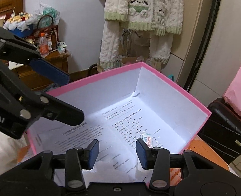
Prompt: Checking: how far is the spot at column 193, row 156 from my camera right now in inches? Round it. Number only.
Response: 3

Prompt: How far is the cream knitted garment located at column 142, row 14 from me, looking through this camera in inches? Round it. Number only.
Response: 29

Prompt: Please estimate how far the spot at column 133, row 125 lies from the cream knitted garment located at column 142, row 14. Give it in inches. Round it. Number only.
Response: 28

